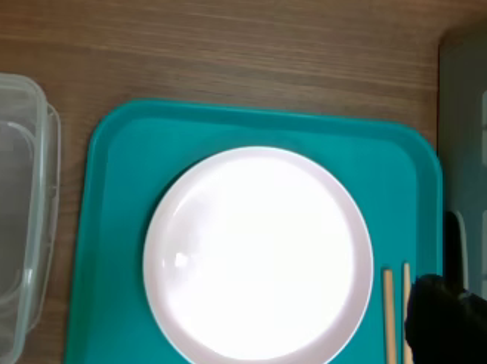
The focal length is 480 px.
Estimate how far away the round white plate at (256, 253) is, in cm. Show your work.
Actual size: about 18.6 cm
Opposite edges: (144, 266), (372, 266)
Apparent size = 372 - 144 = 228 px
Distance from the camera = focal length * actual size / apparent size = 480 * 18.6 / 228 = 39.2 cm
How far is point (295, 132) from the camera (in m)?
0.423
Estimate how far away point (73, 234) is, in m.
0.398
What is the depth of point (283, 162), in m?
0.403
